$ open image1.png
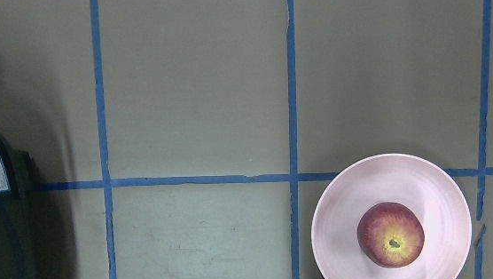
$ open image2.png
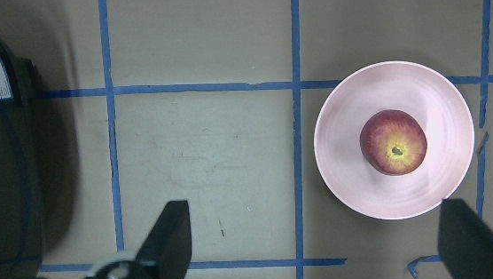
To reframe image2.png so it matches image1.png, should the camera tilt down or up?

up

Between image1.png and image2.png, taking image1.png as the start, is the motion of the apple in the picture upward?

yes

